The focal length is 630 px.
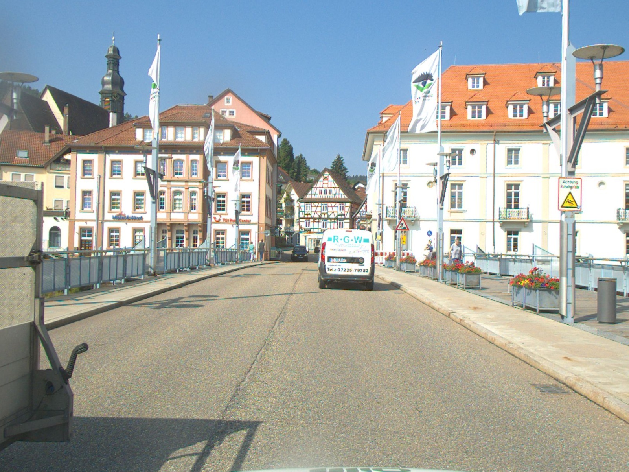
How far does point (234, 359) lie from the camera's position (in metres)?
7.52

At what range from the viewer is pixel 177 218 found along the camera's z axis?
62201mm

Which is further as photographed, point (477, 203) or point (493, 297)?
point (477, 203)

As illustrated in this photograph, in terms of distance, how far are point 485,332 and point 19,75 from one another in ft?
34.1

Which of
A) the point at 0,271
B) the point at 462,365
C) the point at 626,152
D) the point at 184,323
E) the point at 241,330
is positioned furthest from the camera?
the point at 626,152

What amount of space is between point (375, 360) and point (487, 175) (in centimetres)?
4589

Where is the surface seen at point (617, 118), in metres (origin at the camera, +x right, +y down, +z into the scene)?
(24.25, -8.98, 50.41)

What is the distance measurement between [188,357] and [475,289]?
502 inches

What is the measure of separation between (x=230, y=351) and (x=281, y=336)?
1.44 m

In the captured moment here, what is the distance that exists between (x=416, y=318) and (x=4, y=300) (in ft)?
30.8

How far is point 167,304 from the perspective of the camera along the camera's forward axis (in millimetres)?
13557

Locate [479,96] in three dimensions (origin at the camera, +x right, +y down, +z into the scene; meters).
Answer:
(13.72, -11.04, 52.64)

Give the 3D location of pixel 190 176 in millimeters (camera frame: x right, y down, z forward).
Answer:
(-12097, -5549, 62248)

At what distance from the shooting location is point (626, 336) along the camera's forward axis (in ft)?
31.4

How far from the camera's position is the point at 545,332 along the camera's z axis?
390 inches

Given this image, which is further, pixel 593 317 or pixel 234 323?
pixel 593 317

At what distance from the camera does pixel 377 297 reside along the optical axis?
54.9 feet

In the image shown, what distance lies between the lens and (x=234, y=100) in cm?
7205

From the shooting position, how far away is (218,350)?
8.19 m

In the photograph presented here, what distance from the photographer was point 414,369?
7284 millimetres

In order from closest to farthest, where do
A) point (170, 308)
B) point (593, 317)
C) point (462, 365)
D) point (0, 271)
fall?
point (0, 271), point (462, 365), point (593, 317), point (170, 308)

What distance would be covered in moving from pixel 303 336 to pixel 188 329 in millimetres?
1832

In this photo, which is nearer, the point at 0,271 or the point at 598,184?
the point at 0,271
